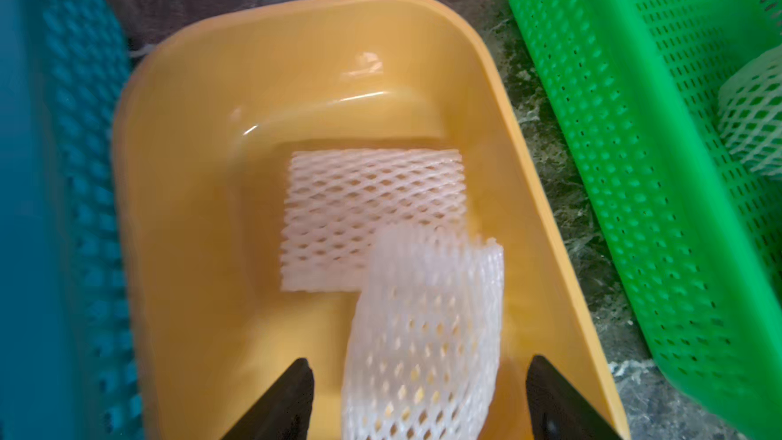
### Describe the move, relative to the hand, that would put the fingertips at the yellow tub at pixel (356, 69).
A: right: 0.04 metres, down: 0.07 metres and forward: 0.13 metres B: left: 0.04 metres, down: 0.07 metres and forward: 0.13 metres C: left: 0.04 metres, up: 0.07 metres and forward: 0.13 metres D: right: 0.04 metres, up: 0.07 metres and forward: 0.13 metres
C: left: 0.04 metres, up: 0.07 metres and forward: 0.13 metres

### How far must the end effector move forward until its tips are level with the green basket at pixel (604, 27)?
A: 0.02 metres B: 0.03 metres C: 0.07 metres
C: 0.07 metres

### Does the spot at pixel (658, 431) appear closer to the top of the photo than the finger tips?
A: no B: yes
A: no

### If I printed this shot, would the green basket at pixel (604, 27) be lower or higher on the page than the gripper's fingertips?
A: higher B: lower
A: higher

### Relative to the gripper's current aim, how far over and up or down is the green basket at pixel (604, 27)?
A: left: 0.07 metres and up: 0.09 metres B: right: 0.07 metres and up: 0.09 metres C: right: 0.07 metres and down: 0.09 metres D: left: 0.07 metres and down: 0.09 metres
B: right: 0.07 metres and up: 0.09 metres

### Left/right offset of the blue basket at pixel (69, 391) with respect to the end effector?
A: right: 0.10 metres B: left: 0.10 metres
B: left: 0.10 metres

